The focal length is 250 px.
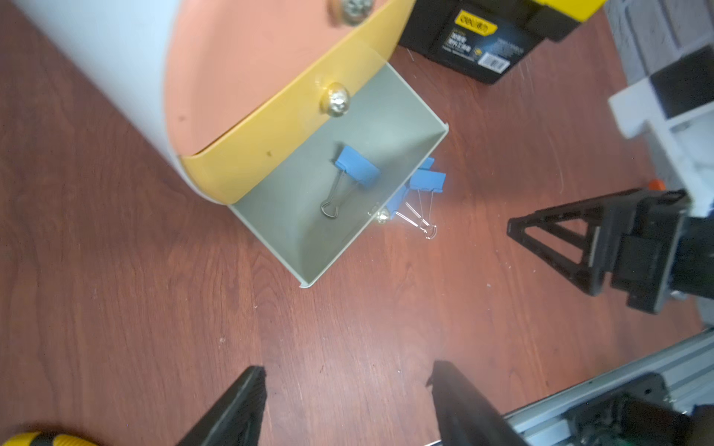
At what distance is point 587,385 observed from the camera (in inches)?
14.95

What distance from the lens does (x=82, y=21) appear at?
0.321 feet

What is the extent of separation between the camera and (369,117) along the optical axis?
31.0 cm

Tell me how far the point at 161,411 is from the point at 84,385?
74 millimetres

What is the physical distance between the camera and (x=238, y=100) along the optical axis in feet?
0.407

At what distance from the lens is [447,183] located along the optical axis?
0.377 m

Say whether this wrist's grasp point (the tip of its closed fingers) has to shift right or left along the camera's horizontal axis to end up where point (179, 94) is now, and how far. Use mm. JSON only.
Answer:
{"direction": "left", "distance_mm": 69}

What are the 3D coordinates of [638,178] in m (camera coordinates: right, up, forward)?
(0.555, 0.092, 0.484)

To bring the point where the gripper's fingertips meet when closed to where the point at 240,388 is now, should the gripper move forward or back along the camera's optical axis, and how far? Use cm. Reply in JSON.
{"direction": "back", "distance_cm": 1.8}

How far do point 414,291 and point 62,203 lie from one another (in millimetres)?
404

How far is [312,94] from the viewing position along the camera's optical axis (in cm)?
17.5

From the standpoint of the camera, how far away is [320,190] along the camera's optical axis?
1.003ft

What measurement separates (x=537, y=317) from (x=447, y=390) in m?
0.395

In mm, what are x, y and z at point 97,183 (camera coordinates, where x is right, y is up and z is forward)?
(-273, 46, 268)

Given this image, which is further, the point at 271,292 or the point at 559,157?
the point at 559,157

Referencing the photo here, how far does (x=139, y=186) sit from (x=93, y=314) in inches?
5.12

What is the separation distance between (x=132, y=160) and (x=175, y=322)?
0.579ft

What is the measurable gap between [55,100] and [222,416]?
393 millimetres

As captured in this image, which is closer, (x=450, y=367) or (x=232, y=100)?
(x=450, y=367)

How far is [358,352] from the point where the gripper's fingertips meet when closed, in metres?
0.231

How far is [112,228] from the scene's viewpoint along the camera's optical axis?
0.265m

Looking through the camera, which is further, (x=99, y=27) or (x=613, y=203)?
(x=613, y=203)

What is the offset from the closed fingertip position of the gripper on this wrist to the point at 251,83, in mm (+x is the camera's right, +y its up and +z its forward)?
(-49, 117, 27)

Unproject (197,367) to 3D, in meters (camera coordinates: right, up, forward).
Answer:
(-0.164, -0.137, 0.264)

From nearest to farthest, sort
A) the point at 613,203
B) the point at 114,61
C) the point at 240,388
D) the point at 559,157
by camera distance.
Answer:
the point at 240,388
the point at 114,61
the point at 613,203
the point at 559,157

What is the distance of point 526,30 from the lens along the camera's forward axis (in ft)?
1.036

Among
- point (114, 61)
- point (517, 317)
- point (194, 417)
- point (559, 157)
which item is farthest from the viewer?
point (559, 157)
